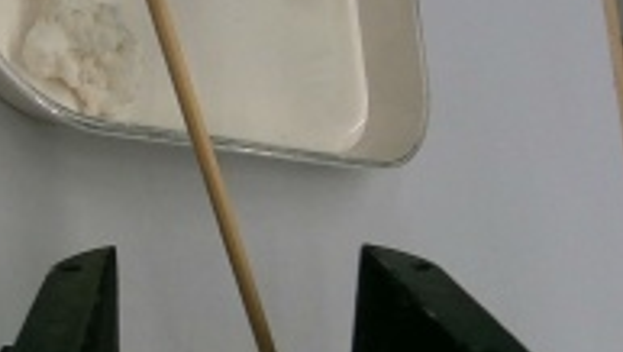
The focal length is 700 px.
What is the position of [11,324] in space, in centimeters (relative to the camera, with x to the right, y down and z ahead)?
(-5.8, 2.8, 12.6)

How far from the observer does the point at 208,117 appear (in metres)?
0.176

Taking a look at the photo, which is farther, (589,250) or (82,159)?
(589,250)

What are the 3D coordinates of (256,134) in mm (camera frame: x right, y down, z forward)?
(-15, -11, 189)

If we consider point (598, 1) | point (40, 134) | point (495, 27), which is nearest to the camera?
point (40, 134)

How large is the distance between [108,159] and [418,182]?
126 millimetres

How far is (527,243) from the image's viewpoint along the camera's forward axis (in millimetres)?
303

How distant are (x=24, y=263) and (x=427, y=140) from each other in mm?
163

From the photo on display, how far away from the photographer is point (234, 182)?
0.599 ft

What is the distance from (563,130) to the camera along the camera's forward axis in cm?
35.5

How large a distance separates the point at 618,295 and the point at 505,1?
15.1 centimetres

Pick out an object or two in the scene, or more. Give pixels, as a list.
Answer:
- skewer (214,185)

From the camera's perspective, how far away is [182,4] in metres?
0.178

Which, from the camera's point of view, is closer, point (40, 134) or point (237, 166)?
point (40, 134)

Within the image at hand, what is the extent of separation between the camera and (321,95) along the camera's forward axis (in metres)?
0.214

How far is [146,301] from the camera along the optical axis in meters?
0.152

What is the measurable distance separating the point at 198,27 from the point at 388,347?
0.386 ft

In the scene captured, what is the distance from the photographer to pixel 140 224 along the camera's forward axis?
0.156 metres
